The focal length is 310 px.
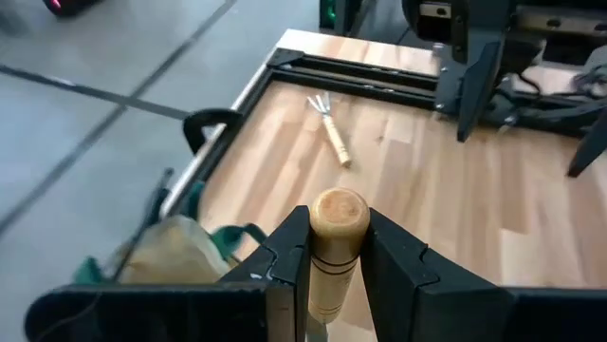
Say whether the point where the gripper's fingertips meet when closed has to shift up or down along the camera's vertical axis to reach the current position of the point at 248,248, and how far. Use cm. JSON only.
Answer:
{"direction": "down", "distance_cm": 7.7}

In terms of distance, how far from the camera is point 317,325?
0.13 metres

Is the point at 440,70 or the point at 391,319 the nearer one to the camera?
the point at 391,319

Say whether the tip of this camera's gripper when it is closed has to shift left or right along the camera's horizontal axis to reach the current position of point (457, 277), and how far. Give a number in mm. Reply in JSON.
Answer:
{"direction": "right", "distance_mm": 20}

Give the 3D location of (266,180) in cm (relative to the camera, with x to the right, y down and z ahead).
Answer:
(-5.9, 0.9, 46.2)

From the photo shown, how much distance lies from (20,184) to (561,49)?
2.06 meters

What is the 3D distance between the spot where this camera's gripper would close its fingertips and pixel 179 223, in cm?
19.2

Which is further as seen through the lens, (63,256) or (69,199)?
(69,199)

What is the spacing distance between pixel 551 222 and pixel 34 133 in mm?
2309

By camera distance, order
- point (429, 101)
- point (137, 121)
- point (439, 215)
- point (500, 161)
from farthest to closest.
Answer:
point (137, 121), point (429, 101), point (500, 161), point (439, 215)

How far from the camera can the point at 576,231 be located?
0.40 meters

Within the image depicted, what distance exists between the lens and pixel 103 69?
209.2 centimetres

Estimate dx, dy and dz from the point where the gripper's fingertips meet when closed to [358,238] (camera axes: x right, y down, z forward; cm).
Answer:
(0.5, -0.1, -2.5)

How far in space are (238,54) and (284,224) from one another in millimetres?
2279

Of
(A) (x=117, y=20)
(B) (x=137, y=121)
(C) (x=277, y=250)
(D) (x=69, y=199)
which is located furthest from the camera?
(A) (x=117, y=20)

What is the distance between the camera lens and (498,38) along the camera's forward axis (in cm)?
16.0

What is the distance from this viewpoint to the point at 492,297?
0.04 metres

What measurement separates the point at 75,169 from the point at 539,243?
1890 mm

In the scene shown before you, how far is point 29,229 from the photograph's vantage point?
1.36m

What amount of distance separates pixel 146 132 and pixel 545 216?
180.1cm

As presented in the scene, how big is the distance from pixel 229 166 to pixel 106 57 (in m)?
2.30

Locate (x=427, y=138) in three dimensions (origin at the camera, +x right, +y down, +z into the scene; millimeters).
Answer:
(199, -58, 502)

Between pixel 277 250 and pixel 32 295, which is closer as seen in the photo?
pixel 277 250

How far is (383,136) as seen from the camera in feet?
1.66

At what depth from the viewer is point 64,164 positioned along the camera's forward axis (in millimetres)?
1583

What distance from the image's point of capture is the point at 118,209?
1.41 m

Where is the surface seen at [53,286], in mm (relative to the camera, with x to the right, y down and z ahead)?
(-1001, 447, 1206)
